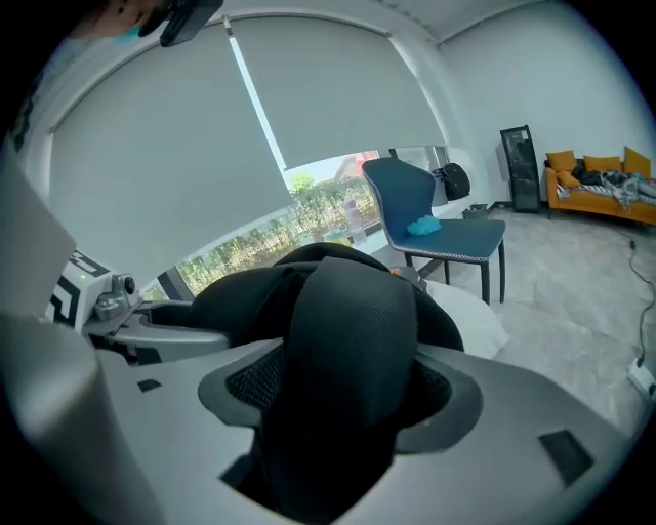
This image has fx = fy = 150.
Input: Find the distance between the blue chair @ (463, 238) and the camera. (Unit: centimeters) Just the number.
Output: 49.0
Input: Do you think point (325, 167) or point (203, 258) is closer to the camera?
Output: point (203, 258)
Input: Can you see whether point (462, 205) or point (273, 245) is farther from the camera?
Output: point (462, 205)
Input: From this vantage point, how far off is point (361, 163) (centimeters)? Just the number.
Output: 113.1
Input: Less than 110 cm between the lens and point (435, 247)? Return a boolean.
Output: true
